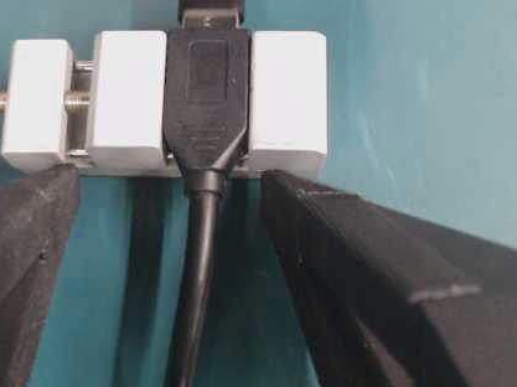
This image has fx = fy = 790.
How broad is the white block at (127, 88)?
About 0.014 metres
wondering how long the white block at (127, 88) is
About 0.027 metres
